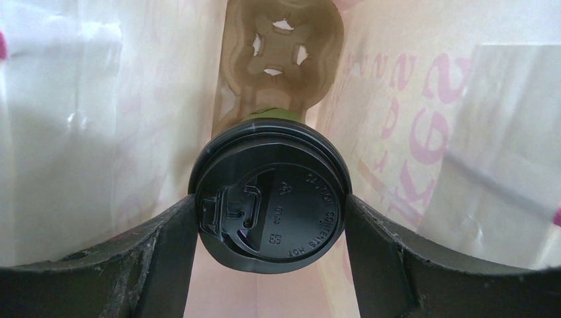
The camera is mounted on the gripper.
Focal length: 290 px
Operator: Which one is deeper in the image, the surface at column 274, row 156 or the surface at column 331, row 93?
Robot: the surface at column 331, row 93
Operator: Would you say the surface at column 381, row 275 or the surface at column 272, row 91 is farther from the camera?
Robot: the surface at column 272, row 91
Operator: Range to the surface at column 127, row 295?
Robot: 7.2 cm
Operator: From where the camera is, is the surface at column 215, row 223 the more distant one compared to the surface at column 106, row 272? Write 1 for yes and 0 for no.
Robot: 1
